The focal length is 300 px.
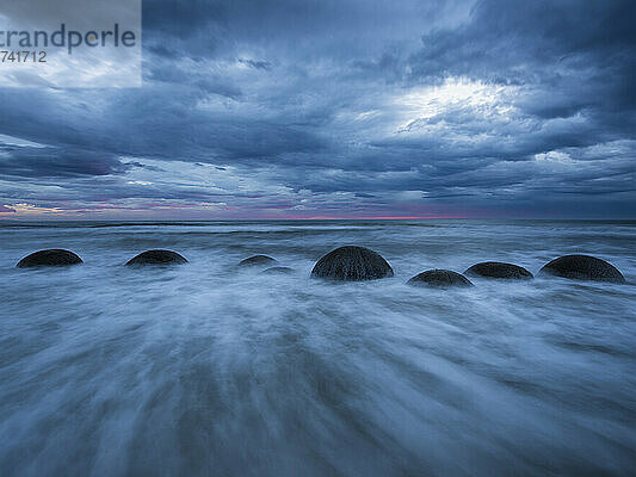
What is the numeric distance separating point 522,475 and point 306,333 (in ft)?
7.83

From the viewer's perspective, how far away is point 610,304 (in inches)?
179

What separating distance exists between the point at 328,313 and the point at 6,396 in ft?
10.5

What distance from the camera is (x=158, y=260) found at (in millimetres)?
8268

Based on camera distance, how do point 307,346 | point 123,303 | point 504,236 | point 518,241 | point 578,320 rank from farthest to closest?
point 504,236, point 518,241, point 123,303, point 578,320, point 307,346

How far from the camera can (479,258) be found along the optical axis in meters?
10.6

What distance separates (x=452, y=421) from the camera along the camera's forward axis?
6.39ft

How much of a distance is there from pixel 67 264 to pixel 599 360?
35.7ft

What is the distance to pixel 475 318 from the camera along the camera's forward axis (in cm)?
394

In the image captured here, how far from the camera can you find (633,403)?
2.14 meters

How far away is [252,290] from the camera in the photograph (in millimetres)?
5725

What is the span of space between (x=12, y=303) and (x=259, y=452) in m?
5.52

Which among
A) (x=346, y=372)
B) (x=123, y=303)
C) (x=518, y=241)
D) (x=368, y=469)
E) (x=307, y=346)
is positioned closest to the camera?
(x=368, y=469)

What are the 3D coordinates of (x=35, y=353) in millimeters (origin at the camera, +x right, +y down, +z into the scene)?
(-2817, 1153, 3051)

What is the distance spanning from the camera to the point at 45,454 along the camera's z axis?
169 cm

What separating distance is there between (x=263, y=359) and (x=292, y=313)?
1.45 m

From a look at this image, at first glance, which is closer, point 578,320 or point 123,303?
point 578,320

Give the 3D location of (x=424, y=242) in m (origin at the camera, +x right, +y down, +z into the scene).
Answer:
(5.68, 0.25, 16.23)

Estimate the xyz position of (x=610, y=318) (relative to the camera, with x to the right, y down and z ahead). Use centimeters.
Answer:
(381, 106, 395)

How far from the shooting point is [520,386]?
7.72 ft

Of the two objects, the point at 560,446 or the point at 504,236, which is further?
the point at 504,236

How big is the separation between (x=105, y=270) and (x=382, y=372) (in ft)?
26.6

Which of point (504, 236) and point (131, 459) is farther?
point (504, 236)
